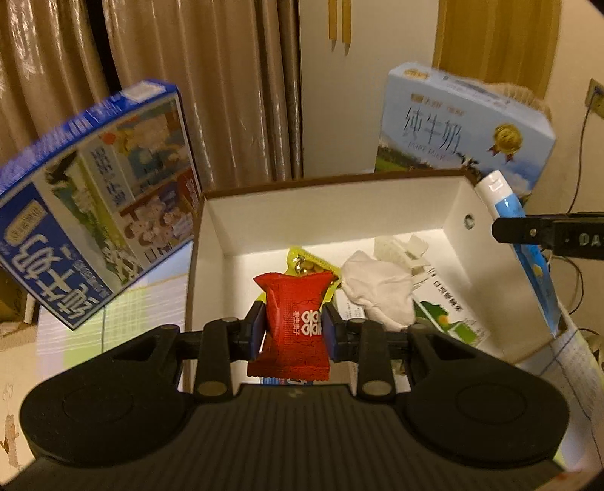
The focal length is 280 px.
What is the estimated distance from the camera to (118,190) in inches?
10.69

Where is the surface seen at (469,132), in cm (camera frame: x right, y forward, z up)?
(25.5, 33.4, 15.7)

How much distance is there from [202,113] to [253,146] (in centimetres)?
30.7

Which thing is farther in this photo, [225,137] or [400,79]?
[225,137]

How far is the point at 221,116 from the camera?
1.214 m

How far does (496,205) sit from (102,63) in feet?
4.389

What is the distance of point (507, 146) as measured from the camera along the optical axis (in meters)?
0.305

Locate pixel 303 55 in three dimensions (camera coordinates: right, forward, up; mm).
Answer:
(32, 986, 764)

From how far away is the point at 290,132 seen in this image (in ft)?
4.253

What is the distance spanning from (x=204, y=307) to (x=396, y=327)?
191mm

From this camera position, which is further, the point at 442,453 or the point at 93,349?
the point at 93,349

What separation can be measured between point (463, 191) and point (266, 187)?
0.264 meters

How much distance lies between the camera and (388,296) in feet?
0.907

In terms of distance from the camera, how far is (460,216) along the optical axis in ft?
1.155

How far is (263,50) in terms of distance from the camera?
3.143 ft

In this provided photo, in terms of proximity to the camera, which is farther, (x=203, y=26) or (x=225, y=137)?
(x=225, y=137)

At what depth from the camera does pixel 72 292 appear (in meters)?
0.273

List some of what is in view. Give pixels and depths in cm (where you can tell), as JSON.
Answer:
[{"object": "pale blue milk carton", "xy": [464, 128], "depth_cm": 33.6}, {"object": "dark blue carton", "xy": [94, 200], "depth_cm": 25.2}, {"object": "wall socket", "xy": [595, 98]}, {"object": "cable", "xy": [580, 151]}]
